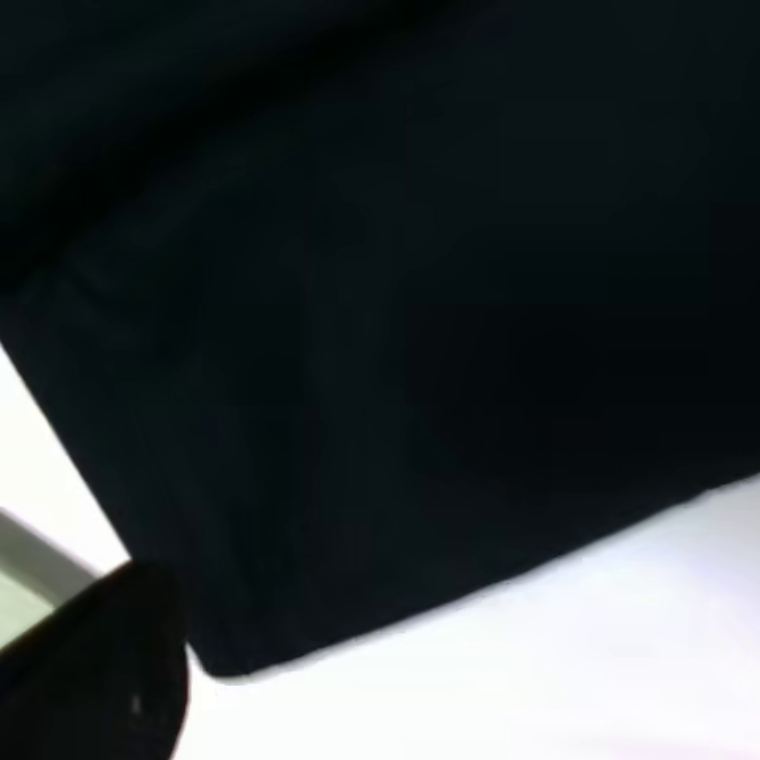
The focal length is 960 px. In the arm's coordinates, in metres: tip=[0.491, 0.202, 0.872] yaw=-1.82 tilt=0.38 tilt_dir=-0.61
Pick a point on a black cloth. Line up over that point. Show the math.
Black cloth: pixel (396, 300)
Spot straight below the gripper: (453, 475)
Offset right in the picture: about -0.014 m
Offset up in the picture: about 0.047 m
Picture right, in the arm's axes = (cos(yaw), sin(yaw)) = (cos(-1.82), sin(-1.82)) = (-0.247, -0.969)
Picture up, in the arm's axes = (-sin(yaw), cos(yaw)) = (0.969, -0.247)
Move = offset right * picture right + offset up * picture up = -0.014 * (-0.247, -0.969) + 0.047 * (0.969, -0.247) = (0.049, 0.002) m
New position = tip + move = (0.491, 0.202) + (0.049, 0.002) = (0.540, 0.204) m
Distance to move = sqrt(0.049^2 + 0.002^2) = 0.049 m
Lined up already (within 0.02 m)? 0.049 >= 0.02, so no
